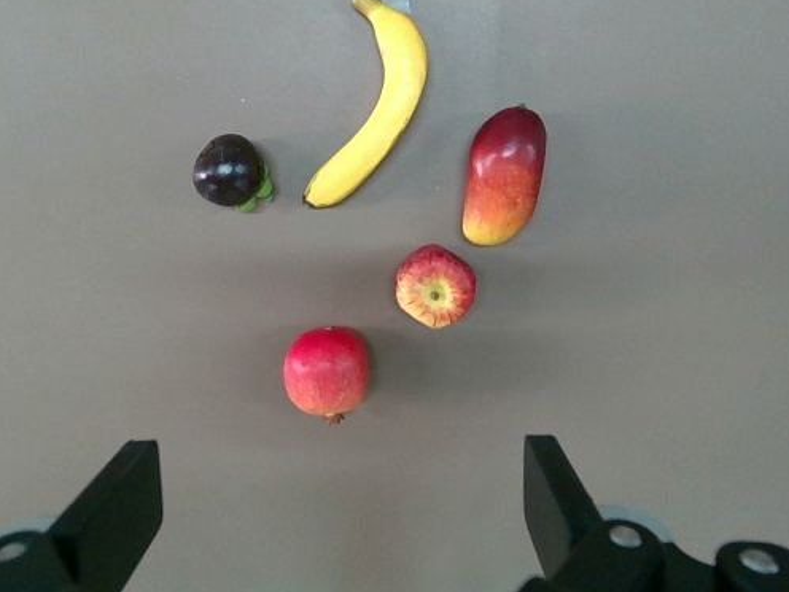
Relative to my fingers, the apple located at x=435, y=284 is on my right.
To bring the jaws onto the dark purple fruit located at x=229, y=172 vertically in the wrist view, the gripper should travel seven centimetres up.
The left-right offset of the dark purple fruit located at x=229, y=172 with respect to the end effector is twelve centimetres to the left.
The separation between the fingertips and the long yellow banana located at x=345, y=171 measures thirty-eight centimetres.
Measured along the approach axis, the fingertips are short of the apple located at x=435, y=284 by thirty-five centimetres.
